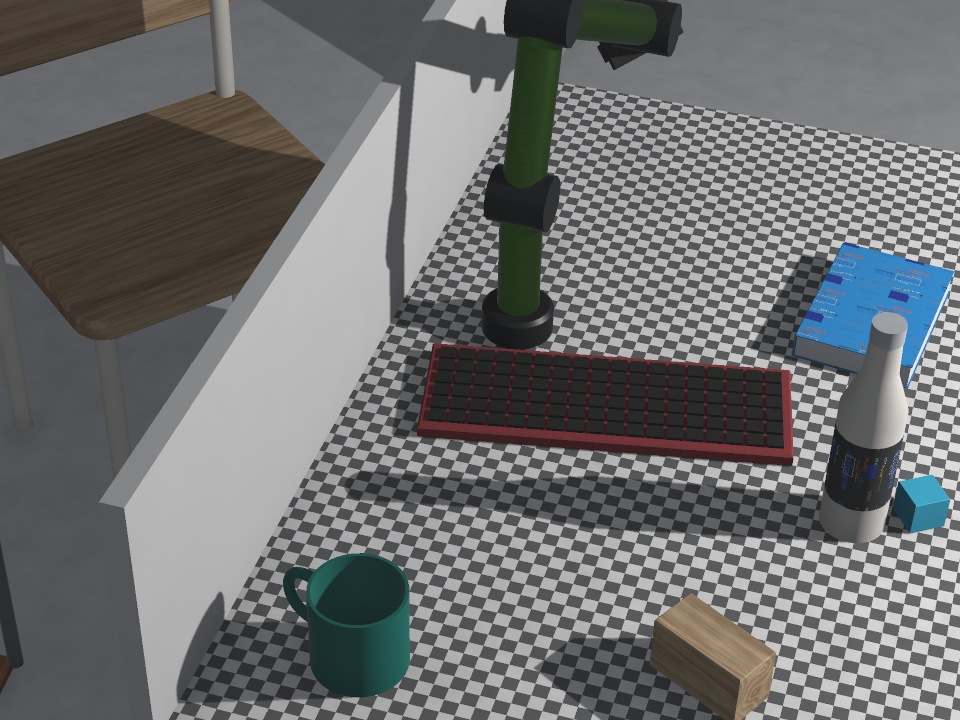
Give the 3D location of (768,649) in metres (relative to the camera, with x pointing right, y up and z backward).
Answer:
(0.236, -0.236, -1.587)

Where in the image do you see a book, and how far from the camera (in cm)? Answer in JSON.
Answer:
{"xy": [866, 295], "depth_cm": 200.6}

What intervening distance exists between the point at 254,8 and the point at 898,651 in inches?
102.45

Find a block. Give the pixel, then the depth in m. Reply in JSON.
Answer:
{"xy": [712, 658], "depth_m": 1.578}

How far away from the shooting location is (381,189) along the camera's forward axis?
73.66 inches

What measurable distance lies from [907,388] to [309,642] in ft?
2.236

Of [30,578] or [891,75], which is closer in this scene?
[30,578]

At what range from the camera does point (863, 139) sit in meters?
2.285

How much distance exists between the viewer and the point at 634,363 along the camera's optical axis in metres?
1.930

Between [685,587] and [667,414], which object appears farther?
[667,414]

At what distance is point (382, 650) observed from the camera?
158.5cm

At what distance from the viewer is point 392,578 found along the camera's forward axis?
1.624 metres

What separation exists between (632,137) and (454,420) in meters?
0.566

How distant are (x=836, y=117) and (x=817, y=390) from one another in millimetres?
1829

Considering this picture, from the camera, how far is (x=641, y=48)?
2.013 meters

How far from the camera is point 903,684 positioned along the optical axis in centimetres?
163.4

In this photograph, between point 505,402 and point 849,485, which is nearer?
point 849,485

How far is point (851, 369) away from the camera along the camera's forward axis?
195.1 centimetres

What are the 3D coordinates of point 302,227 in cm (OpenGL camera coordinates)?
(-15.3, 11.5, -167.9)
